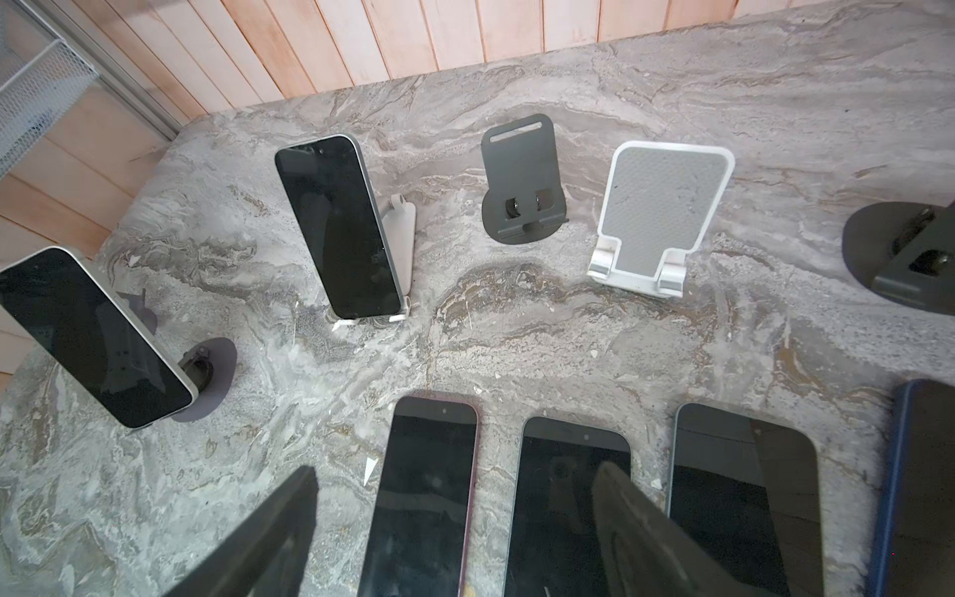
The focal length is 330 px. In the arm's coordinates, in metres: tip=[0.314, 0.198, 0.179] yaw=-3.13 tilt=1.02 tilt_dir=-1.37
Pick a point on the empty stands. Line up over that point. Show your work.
Empty stands: pixel (521, 175)
Going straight down, the gripper lands at: (518, 489)
Gap right in the image ≈ 0.030 m
Gap up in the image ≈ 0.212 m
Image right, in the arm's axes = (cos(yaw), sin(yaw)) = (cos(-3.13), sin(-3.13)) = (-1.000, -0.012)
Image up, in the arm's axes = (-sin(yaw), cos(yaw)) = (0.012, -1.000)
Move = gap right · image right + gap up · image up = 0.030 · (-1.000, -0.012) + 0.212 · (0.012, -1.000) = (-0.027, -0.212) m
Goal = tip + move = (0.314, 0.198) + (-0.027, -0.212) = (0.287, -0.014) m
Length of the move = √((-0.027)² + (-0.212)²) = 0.214 m
Lined up already (within 0.02 m)? 0.214 ≥ 0.02, so no
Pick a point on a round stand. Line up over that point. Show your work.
Round stand: pixel (212, 372)
Going straight down, the gripper lands at: (518, 489)
Gap right in the image ≈ -0.311 m
Gap up in the image ≈ 0.104 m
Image right, in the arm's axes = (cos(yaw), sin(yaw)) = (cos(-3.13), sin(-3.13)) = (-1.000, -0.012)
Image up, in the arm's axes = (-sin(yaw), cos(yaw)) = (0.012, -1.000)
Move = gap right · image right + gap up · image up = -0.311 · (-1.000, -0.012) + 0.104 · (0.012, -1.000) = (0.312, -0.100) m
Goal = tip + move = (0.314, 0.198) + (0.312, -0.100) = (0.626, 0.098) m
Length of the move = √(0.312² + (-0.100)²) = 0.328 m
Lined up already (within 0.02 m)? 0.328 ≥ 0.02, so no
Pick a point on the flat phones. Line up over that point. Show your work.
Flat phones: pixel (429, 491)
Going straight down, the gripper lands at: (518, 489)
Gap right in the image ≈ -0.064 m
Gap up in the image ≈ 0.000 m
Image right, in the arm's axes = (cos(yaw), sin(yaw)) = (cos(-3.13), sin(-3.13)) = (-1.000, -0.012)
Image up, in the arm's axes = (-sin(yaw), cos(yaw)) = (0.012, -1.000)
Move = gap right · image right + gap up · image up = -0.064 · (-1.000, -0.012) + 0.000 · (0.012, -1.000) = (0.064, 0.001) m
Goal = tip + move = (0.314, 0.198) + (0.064, 0.001) = (0.378, 0.199) m
Length of the move = √(0.064² + 0.001²) = 0.064 m
Lined up already (within 0.02 m)? 0.064 ≥ 0.02, so no
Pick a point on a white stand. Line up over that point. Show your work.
White stand: pixel (402, 228)
Going straight down, the gripper lands at: (518, 489)
Gap right in the image ≈ -0.100 m
Gap up in the image ≈ 0.230 m
Image right, in the arm's axes = (cos(yaw), sin(yaw)) = (cos(-3.13), sin(-3.13)) = (-1.000, -0.012)
Image up, in the arm's axes = (-sin(yaw), cos(yaw)) = (0.012, -1.000)
Move = gap right · image right + gap up · image up = -0.100 · (-1.000, -0.012) + 0.230 · (0.012, -1.000) = (0.103, -0.229) m
Goal = tip + move = (0.314, 0.198) + (0.103, -0.229) = (0.417, -0.031) m
Length of the move = √(0.103² + (-0.229)²) = 0.251 m
Lined up already (within 0.02 m)? 0.251 ≥ 0.02, so no
